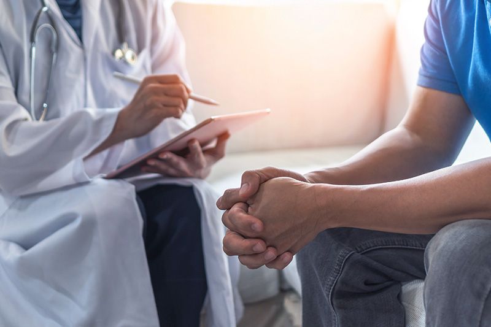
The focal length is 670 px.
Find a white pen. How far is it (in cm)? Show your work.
Location: (139, 80)
Endpoints: (112, 73), (219, 103)
Span in the image = √((219 − 112)² + (103 − 73)²) = 111 px
Physical span ≈ 15.9 cm
Depth = focal length × physical span ÷ span in the image = 670 × 15.9 ÷ 111 = 96.0 cm
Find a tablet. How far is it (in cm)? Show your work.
Location: (195, 132)
Endpoints: (105, 176), (269, 109)
Span in the image = √((269 − 105)² + (176 − 109)²) = 177 px
Physical span ≈ 24.4 cm
Depth = focal length × physical span ÷ span in the image = 670 × 24.4 ÷ 177 = 92.4 cm
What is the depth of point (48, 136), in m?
0.87
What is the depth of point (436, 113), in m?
0.83
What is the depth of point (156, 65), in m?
1.11
